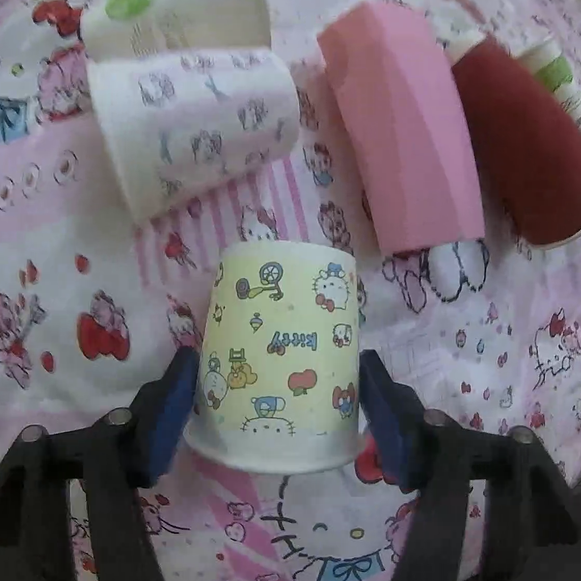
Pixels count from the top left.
The width of the yellow Hello Kitty cup near (275,407) is 5.2 cm.
Depth comparison of the yellow Hello Kitty cup near (275,407) and the pink Hello Kitty quilt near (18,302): the farther is the pink Hello Kitty quilt.
